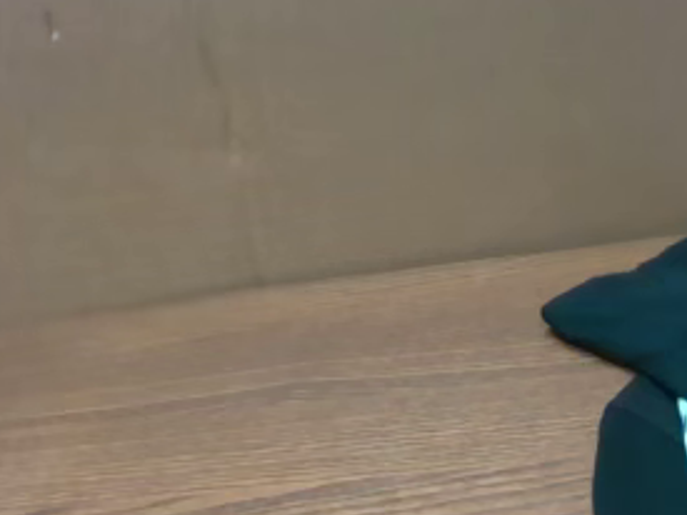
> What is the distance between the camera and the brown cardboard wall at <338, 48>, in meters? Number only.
0.570
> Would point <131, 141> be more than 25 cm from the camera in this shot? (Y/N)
Y
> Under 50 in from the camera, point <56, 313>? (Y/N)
Y
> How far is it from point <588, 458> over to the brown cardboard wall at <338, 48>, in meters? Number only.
0.326
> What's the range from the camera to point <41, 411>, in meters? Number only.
0.535
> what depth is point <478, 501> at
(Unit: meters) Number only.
0.378
